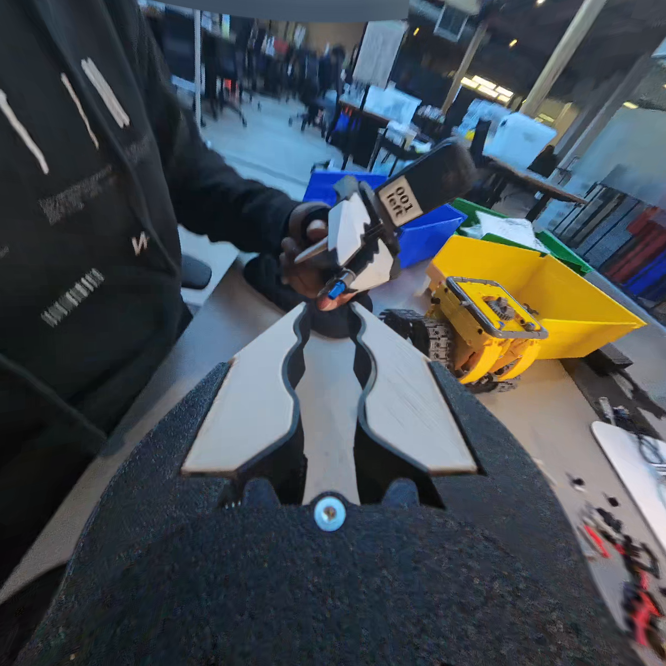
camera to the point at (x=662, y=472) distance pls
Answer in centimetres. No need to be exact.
Maybe 35 cm.
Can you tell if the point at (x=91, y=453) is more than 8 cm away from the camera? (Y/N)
Y
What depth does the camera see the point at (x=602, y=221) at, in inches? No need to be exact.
Looks like 169 in.
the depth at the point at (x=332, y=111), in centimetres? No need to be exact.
Maybe 413 cm.
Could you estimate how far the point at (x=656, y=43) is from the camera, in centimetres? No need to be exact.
That's 395 cm.
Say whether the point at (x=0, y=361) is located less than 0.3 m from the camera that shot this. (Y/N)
Y
